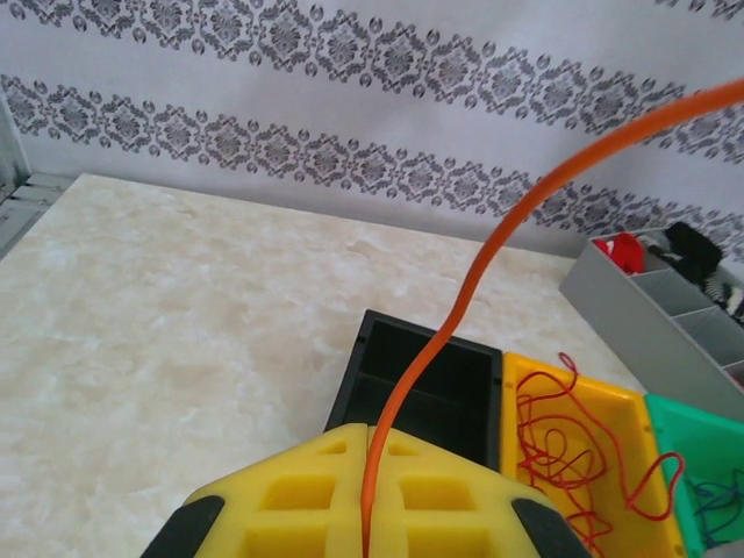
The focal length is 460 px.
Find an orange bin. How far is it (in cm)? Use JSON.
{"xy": [636, 537], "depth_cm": 32.0}
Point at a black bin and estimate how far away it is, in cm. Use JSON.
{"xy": [450, 409], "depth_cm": 42.0}
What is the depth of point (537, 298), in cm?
55.9
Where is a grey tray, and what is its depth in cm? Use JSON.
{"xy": [675, 340], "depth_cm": 44.6}
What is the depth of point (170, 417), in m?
0.370
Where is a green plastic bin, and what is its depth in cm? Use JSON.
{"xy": [709, 441], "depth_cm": 37.7}
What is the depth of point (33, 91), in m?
0.515
